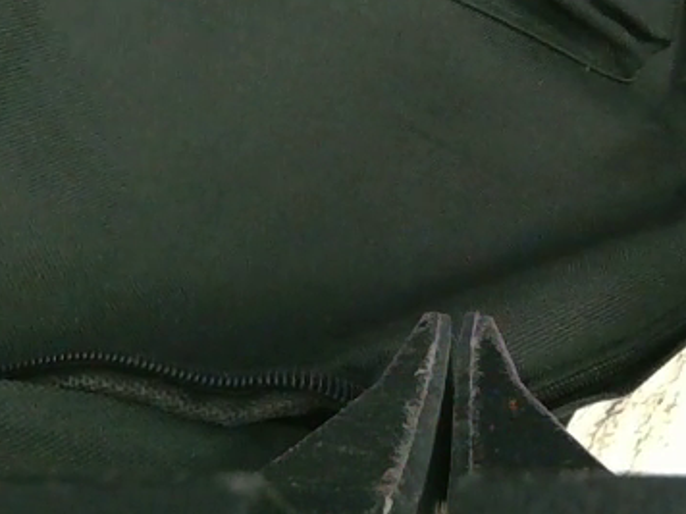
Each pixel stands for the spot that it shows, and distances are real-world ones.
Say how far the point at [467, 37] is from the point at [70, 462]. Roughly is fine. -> 0.16 m
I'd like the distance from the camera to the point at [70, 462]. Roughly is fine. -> 0.21 m
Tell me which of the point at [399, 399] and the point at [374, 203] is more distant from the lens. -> The point at [374, 203]
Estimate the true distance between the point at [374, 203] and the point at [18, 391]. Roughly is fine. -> 0.10 m
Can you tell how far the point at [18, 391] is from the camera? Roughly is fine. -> 0.21 m
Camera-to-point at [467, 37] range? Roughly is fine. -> 0.26 m
